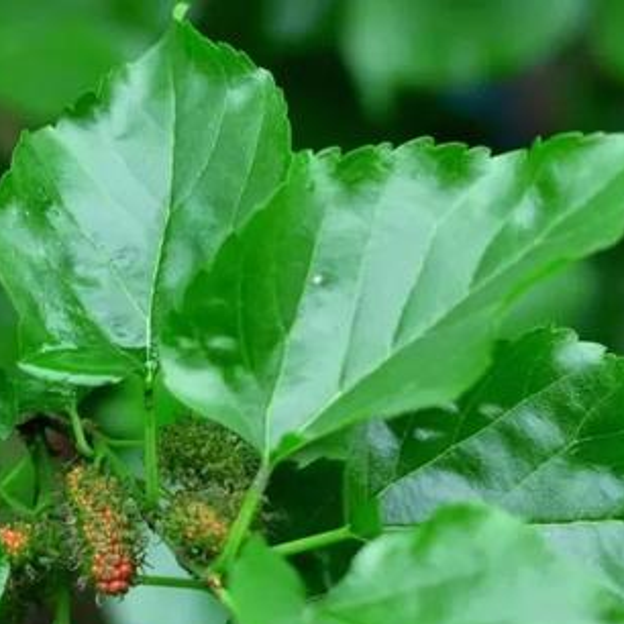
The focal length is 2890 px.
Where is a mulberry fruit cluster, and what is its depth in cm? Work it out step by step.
Location: (202, 488)
Endpoints: (192, 565), (211, 423)
Size in pixels = √((211 - 192)² + (565 - 423)²) = 143 px
Actual size ≈ 2.1 cm
Depth = focal length · actual size / size in pixels = 2890 · 2.1 / 143 = 42.4 cm
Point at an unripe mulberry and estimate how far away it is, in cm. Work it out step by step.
Location: (105, 529)
Endpoints: (84, 465), (121, 594)
Size in pixels = √((121 - 84)² + (594 - 465)²) = 134 px
Actual size ≈ 1.9 cm
Depth = focal length · actual size / size in pixels = 2890 · 1.9 / 134 = 41.0 cm
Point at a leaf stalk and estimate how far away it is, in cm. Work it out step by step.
Location: (315, 541)
Endpoints: (276, 551), (353, 533)
Size in pixels = √((353 - 276)² + (551 - 533)²) = 79 px
Actual size ≈ 1.2 cm
Depth = focal length · actual size / size in pixels = 2890 · 1.2 / 79 = 43.9 cm
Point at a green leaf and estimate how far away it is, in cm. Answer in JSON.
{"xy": [390, 276], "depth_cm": 40.4}
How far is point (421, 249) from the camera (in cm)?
40.5
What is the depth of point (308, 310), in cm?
40.7
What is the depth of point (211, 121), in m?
0.441
